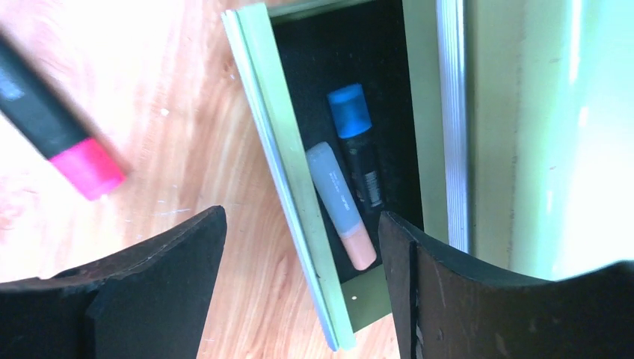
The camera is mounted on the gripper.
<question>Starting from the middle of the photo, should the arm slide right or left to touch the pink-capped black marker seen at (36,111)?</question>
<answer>left</answer>
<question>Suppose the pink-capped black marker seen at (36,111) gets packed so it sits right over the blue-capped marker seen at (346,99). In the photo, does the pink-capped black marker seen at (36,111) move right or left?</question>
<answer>right</answer>
